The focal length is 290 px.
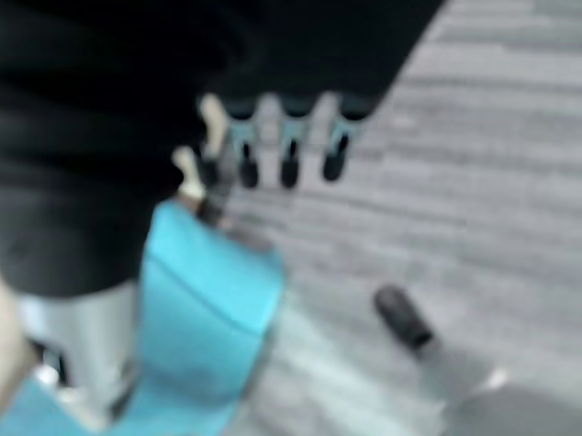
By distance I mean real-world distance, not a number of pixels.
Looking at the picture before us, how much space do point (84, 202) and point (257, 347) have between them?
525mm

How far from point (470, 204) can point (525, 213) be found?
8.7 cm

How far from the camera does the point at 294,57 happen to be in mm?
78

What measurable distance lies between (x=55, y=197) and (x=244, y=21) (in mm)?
64

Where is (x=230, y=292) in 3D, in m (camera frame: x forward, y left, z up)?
(0.512, 0.109, -0.135)

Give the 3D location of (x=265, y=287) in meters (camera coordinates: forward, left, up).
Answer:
(0.565, 0.050, -0.138)

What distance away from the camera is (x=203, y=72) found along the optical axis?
6.7 cm

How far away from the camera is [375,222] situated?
0.619 meters

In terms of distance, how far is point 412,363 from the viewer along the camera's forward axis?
0.514 m

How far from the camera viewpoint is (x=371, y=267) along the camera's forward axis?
590 millimetres

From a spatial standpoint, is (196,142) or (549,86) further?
(549,86)

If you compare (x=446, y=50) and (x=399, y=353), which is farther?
(x=446, y=50)

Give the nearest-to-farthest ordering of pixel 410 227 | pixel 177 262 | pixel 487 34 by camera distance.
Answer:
pixel 177 262, pixel 410 227, pixel 487 34

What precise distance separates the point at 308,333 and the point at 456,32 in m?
0.753

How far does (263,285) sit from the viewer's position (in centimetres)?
56.1

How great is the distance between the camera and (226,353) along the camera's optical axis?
1.638 feet

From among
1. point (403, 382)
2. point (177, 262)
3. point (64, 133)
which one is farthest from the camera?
point (403, 382)

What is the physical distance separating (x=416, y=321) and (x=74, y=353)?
536 millimetres

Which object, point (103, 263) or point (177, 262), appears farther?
point (177, 262)

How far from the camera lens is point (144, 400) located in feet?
1.308

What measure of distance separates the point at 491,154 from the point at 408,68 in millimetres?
280

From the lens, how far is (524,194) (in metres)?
0.559

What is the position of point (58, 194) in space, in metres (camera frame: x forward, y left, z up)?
(0.073, 0.061, 0.006)
